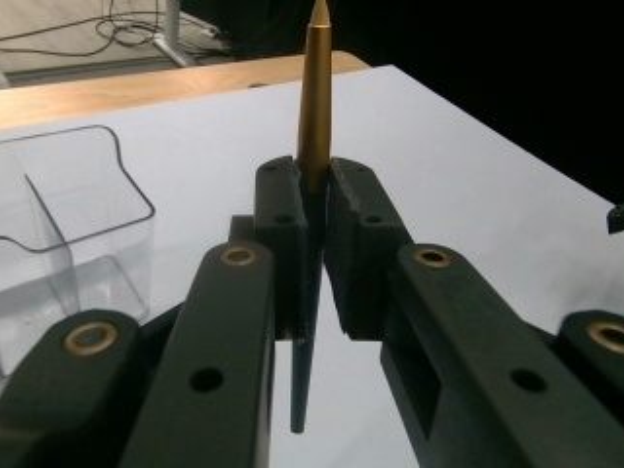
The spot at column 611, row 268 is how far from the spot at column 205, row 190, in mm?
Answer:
Roughly 412mm
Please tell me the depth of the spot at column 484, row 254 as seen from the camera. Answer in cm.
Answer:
Roughly 40.0cm
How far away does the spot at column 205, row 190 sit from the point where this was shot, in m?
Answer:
Roughly 0.355m
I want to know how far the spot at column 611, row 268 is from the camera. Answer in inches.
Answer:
Roughly 17.6in
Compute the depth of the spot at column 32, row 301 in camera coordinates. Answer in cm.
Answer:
Roughly 18.3cm
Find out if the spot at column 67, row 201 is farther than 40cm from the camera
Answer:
No
